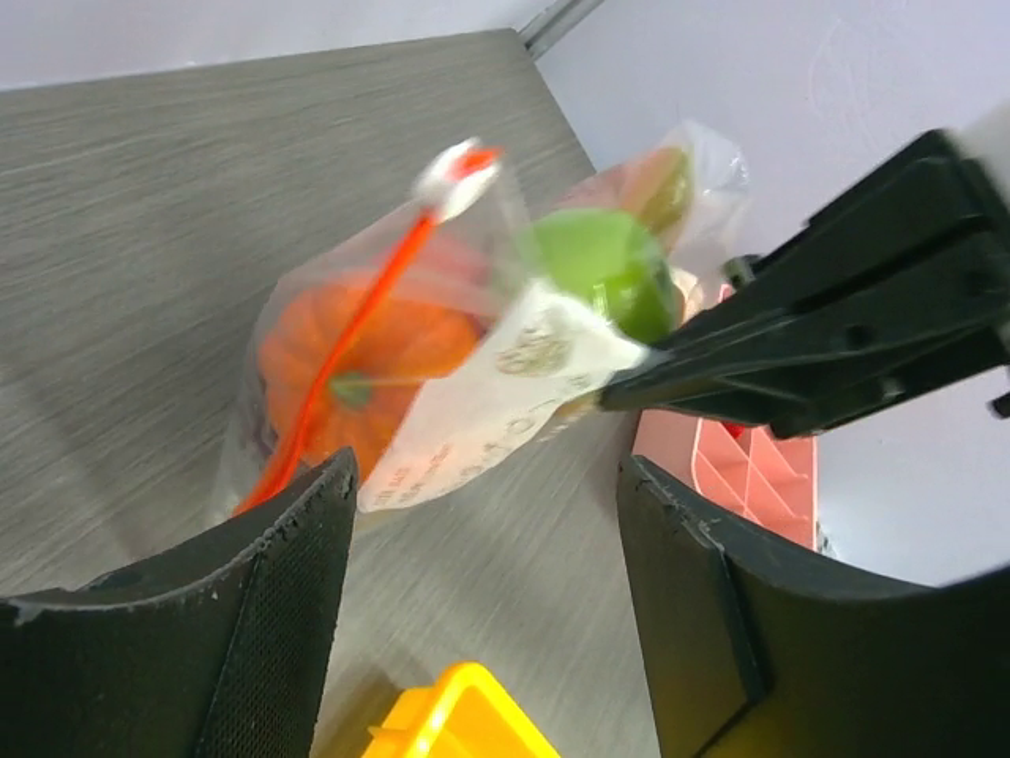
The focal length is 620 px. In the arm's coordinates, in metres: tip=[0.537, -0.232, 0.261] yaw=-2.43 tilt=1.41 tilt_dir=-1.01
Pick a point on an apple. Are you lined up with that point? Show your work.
Apple: pixel (603, 269)
Where the gripper would land if lowered straight down: (179, 583)
Offset right in the picture ≈ 0.055 m
Offset up in the picture ≈ 0.085 m
Picture right, in the arm's axes = (cos(yaw), sin(yaw)) = (cos(-2.43), sin(-2.43)) = (-0.757, -0.653)
Picture up, in the arm's axes = (-sin(yaw), cos(yaw)) = (0.653, -0.757)
Move = offset right · picture right + offset up · picture up = 0.055 · (-0.757, -0.653) + 0.085 · (0.653, -0.757) = (0.014, -0.100) m
New position = tip + move = (0.537, -0.232) + (0.014, -0.100) = (0.551, -0.332) m
Length of the move = √(0.014² + (-0.100)²) = 0.101 m
Lined up (within 0.02 m)? 0.101 ≥ 0.02, so no
